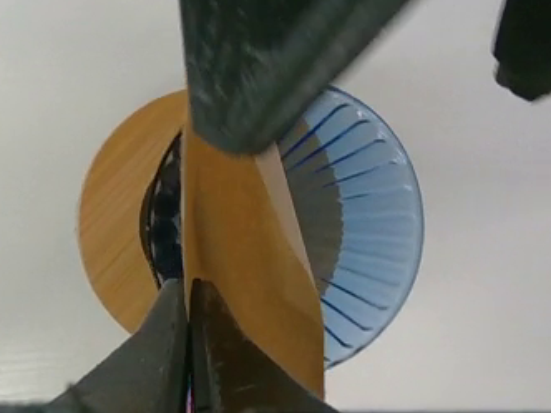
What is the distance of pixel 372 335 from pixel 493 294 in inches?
10.73

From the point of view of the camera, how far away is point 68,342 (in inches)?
13.81

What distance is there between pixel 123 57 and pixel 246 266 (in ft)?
0.816

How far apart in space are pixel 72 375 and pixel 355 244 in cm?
19.9

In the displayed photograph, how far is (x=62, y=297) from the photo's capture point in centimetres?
35.0

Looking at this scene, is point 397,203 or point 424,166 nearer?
point 397,203

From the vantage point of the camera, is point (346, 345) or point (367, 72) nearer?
point (346, 345)

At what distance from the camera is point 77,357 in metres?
0.352

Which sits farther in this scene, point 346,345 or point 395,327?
point 395,327

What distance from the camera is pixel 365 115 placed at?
0.216 m

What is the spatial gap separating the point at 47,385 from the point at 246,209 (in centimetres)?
24.6

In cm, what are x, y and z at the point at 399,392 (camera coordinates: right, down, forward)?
(7.9, 12.1, 43.1)

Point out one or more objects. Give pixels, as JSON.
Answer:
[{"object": "wooden ring", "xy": [113, 209]}]

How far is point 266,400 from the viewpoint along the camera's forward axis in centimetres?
8.0

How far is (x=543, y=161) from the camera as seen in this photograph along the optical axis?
47.8 cm

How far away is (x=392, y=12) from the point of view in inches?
2.69

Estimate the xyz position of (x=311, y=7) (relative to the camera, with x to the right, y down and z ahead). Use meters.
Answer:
(0.003, -0.020, 0.067)

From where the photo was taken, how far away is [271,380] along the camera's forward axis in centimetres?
8.8
